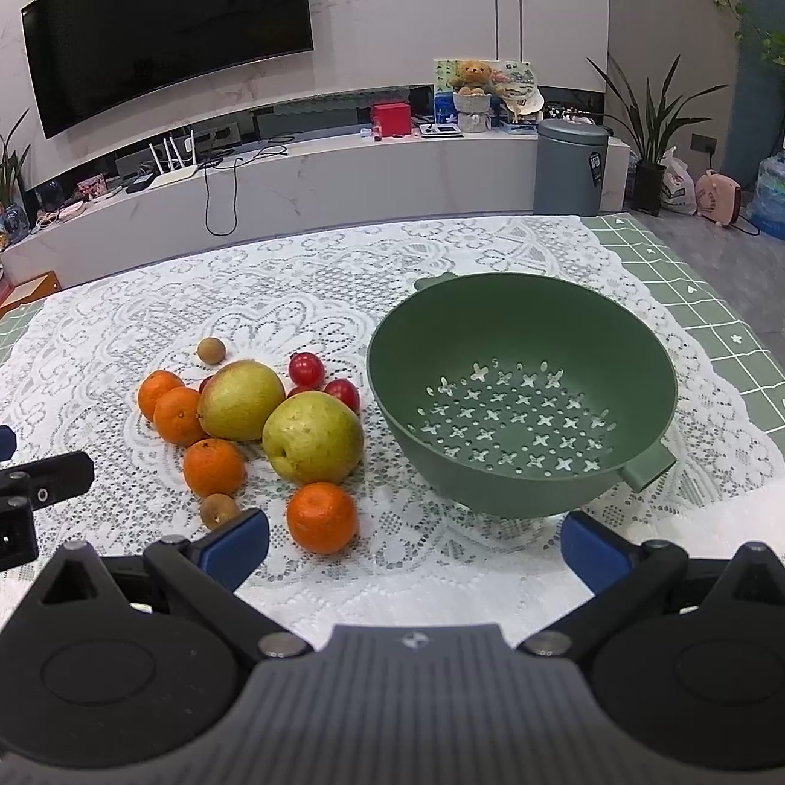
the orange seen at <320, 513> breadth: 4.3 centimetres
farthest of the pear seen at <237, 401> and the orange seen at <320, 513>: the pear
